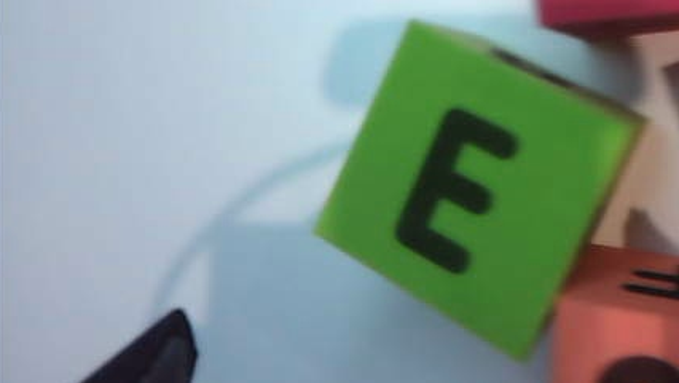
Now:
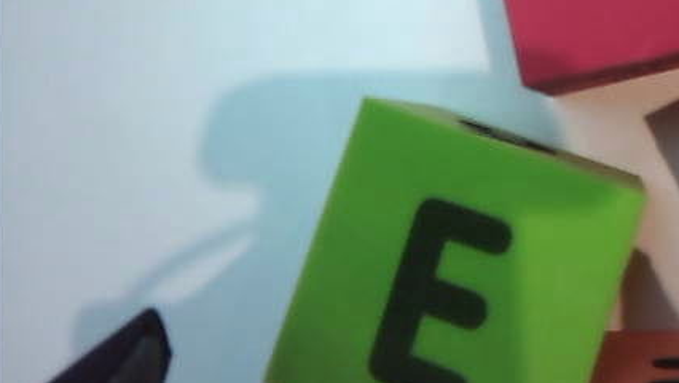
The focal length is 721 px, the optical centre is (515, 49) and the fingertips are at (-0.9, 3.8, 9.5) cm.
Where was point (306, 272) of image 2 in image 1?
[353, 153]
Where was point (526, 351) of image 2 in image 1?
[519, 238]
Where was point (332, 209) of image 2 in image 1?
[377, 106]
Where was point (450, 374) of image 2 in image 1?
[457, 246]
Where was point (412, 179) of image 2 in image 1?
[442, 91]
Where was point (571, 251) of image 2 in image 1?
[564, 166]
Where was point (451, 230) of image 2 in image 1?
[469, 136]
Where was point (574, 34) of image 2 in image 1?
out of view
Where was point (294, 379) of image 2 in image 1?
[336, 233]
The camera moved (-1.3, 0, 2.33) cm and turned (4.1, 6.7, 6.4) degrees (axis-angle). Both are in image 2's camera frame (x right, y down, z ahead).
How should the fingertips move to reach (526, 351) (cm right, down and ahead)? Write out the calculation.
Same point in image 1: (519, 238)
Lens distortion: small
Without the rotation = (519, 238) rotated by (-4.1, -6.7, -6.4) degrees = (458, 298)
Parallax in x = 458 − 526 = -68 px
Pixels from centre = 458 − 515 = -57 px
Depth = (focal length × move right − pixels from centre × move ahead) ÷ parallax = (721 × (-1.3) − (-57) × 2.33) ÷ (-68) = (-937.3 − (-132.81)) ÷ (-68) = -804.49 ÷ (-68) = 11.8 cm
Right of the camera = (x − centre x) × depth ÷ focal length = (526 − 515) × 11.8 ÷ 721 = 0.2 cm
Down from the camera = (y − centre y) × depth ÷ focal length = (351 − 49) × 11.8 ÷ 721 = 4.9 cm
Offset = (right, down, depth) − fingertips = (0.2, 4.9, 11.8) − (-0.9, 3.8, 9.5) = (1.1, 1.1, 2.3) cm
Between the fingers? no
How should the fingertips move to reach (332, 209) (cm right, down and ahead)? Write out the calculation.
Same point in image 1: (377, 106)
Lens distortion: small
Without the rotation = (377, 106) rotated by (-4.1, -6.7, -6.4) degrees = (296, 181)
Parallax in x = 296 − 332 = -36 px
Pixels from centre = 296 − 515 = -219 px
Depth = (focal length × move right − pixels from centre × move ahead) ÷ parallax = (721 × (-1.3) − (-219) × 2.33) ÷ (-36) = (-937.3 − (-510.27)) ÷ (-36) = -427.03 ÷ (-36) = 11.9 cm
Right of the camera = (x − centre x) × depth ÷ focal length = (332 − 515) × 11.9 ÷ 721 = -3.0 cm
Down from the camera = (y − centre y) × depth ÷ focal length = (209 − 49) × 11.9 ÷ 721 = 2.6 cm
Offset = (right, down, depth) − fingertips = (-3.0, 2.6, 11.9) − (-0.9, 3.8, 9.5) = (-2.1, -1.2, 2.4) cm
Between the fingers? no
